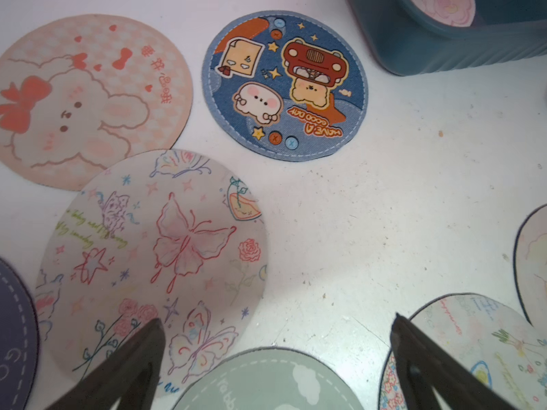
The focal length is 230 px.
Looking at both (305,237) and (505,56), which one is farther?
(505,56)

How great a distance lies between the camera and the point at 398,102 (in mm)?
263

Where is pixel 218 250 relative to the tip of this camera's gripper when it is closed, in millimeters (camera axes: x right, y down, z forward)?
(-47, -12, 102)

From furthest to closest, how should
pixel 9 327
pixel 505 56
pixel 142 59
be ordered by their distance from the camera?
1. pixel 505 56
2. pixel 142 59
3. pixel 9 327

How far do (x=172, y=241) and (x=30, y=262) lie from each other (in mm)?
104

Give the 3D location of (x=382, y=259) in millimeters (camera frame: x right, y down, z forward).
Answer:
(101, 47, 215)

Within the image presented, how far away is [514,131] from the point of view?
275mm

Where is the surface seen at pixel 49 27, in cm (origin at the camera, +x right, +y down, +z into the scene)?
(-22.6, -16.7, 22.8)

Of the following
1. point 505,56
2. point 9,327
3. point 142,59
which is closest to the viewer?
point 9,327

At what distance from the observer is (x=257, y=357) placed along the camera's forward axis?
182 mm

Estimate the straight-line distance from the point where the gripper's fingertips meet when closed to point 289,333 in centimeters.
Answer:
10.7

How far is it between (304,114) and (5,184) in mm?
268

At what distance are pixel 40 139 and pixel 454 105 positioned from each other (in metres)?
0.432

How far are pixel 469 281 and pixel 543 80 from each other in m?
0.296

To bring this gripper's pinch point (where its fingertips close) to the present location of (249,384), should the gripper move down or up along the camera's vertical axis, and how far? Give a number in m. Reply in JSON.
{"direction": "down", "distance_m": 0.079}

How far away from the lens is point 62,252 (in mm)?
182

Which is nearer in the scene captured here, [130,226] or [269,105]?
[130,226]

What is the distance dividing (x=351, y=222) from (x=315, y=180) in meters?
0.051

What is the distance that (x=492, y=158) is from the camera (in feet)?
0.856

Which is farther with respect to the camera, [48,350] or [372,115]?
[372,115]

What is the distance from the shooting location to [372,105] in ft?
0.845

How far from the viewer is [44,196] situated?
19.1cm

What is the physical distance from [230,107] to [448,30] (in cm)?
20.7

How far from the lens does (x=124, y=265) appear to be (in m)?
0.186

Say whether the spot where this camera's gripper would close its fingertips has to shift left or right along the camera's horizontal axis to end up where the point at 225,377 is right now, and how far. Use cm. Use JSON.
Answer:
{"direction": "left", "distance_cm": 3.7}

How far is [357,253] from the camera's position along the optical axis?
0.213 m

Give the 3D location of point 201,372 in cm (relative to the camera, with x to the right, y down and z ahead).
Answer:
(-5.4, 11.8, 17.5)
